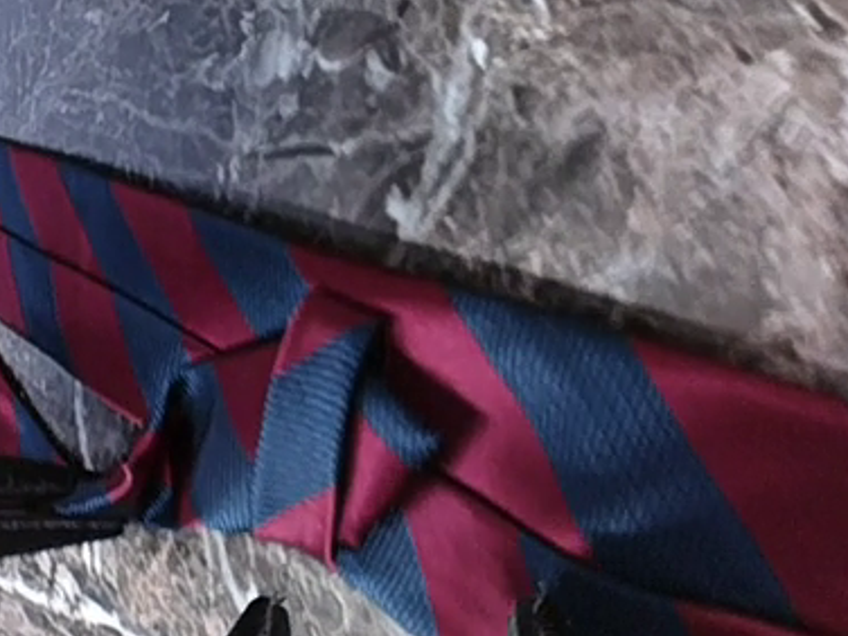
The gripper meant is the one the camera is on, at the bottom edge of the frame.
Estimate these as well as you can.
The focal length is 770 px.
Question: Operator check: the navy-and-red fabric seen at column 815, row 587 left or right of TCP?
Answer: right

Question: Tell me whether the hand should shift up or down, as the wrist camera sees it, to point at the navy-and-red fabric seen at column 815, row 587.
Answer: Up, as the camera sees it.

